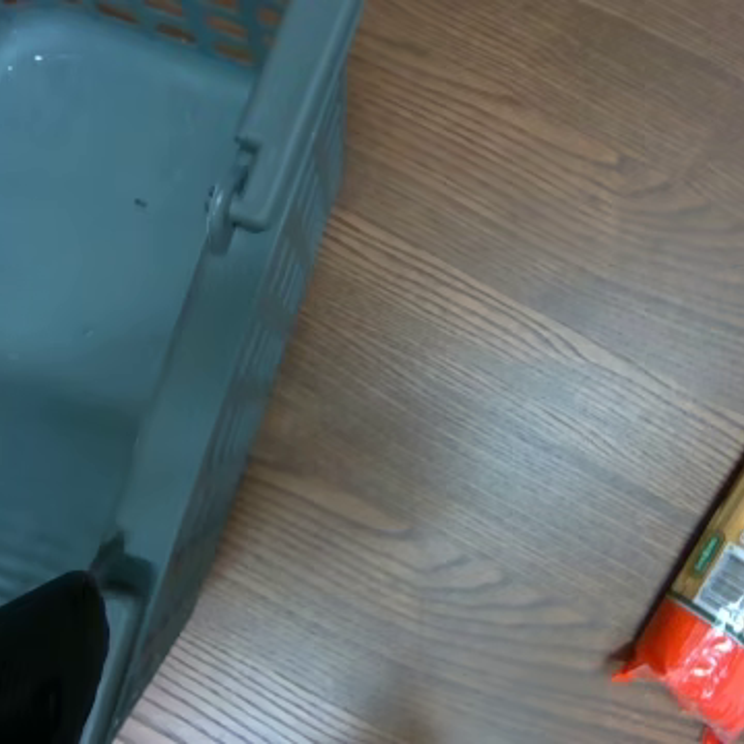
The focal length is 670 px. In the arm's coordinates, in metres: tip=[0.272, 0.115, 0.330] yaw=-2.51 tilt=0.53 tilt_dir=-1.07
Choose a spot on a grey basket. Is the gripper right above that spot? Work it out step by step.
Grey basket: at (63, 162)
Where the gripper would land: (406, 464)
Offset right in the image ≈ -0.217 m
Offset up in the image ≈ 0.186 m
Image right, in the arm's axes = (cos(yaw), sin(yaw)) = (cos(-2.51), sin(-2.51)) = (-0.807, -0.590)
Image up, in the arm's axes = (-sin(yaw), cos(yaw)) = (0.590, -0.807)
Move = offset right · image right + offset up · image up = -0.217 · (-0.807, -0.590) + 0.186 · (0.590, -0.807) = (0.285, -0.022) m
Goal = tip + move = (0.272, 0.115) + (0.285, -0.022) = (0.557, 0.093) m
Length of the move = √(0.285² + (-0.022)²) = 0.286 m
Lined up (within 0.02 m)? 0.286 ≥ 0.02, so no
